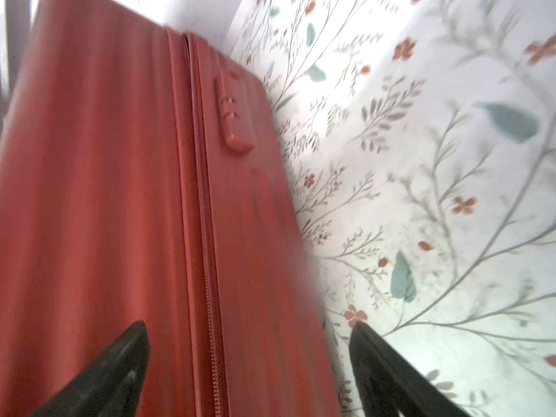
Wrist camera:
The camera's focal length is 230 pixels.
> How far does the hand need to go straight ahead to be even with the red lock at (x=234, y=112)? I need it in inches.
5.7 inches
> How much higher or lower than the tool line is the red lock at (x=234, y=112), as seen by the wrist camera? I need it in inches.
2.6 inches up
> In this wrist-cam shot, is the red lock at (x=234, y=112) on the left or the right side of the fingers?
left
